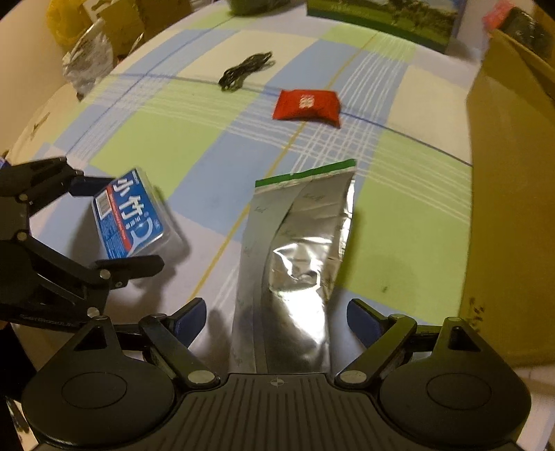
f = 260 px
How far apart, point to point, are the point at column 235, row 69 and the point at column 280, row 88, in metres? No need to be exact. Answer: Approx. 0.07 metres.
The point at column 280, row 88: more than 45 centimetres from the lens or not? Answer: No.
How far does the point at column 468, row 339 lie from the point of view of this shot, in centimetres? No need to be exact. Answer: Approx. 7 centimetres.
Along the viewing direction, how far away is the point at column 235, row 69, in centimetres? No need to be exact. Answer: Approx. 26 centimetres.
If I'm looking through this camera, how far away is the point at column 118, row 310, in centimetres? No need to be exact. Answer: Approx. 17 centimetres.
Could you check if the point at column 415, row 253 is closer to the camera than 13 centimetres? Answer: No.
